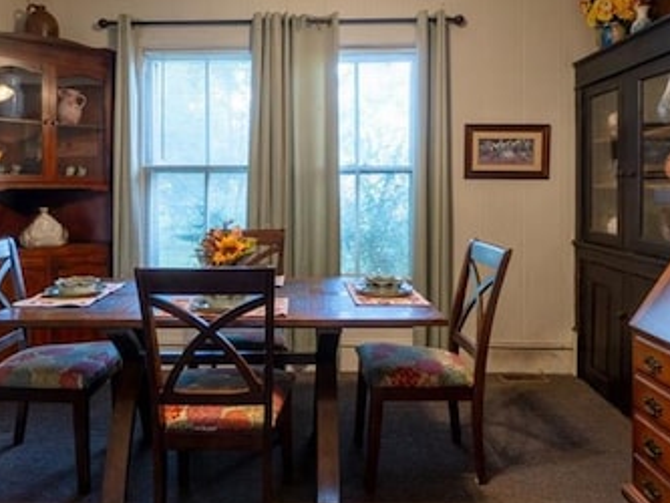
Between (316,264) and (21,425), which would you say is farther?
(316,264)

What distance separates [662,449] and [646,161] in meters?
1.52

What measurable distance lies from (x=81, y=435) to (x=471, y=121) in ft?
9.09

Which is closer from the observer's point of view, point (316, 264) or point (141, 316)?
point (141, 316)

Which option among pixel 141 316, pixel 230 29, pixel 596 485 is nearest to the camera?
pixel 141 316

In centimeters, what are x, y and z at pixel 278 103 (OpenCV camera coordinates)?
(-36, -94, 344)

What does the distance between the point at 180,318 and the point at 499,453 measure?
5.30ft

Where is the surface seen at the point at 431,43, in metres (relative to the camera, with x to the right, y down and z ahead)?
(0.61, -1.33, 3.47)

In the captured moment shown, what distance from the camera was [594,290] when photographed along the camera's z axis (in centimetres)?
341

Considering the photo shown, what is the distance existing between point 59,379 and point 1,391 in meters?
0.23

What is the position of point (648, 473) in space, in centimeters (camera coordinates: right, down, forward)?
(104, 72, 202)

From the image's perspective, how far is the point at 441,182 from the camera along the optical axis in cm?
354

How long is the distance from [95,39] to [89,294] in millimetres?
2064

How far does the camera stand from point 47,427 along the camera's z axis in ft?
9.39

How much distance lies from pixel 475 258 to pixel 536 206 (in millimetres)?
1293

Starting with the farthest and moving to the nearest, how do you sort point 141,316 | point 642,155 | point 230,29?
point 230,29 > point 642,155 > point 141,316

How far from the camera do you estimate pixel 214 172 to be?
12.0 feet

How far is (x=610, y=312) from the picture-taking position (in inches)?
127

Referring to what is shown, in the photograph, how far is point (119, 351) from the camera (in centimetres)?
230

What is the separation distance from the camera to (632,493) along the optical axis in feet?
6.90

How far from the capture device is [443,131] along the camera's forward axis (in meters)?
3.50

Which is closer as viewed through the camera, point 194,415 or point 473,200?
point 194,415

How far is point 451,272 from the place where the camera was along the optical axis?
3580 millimetres
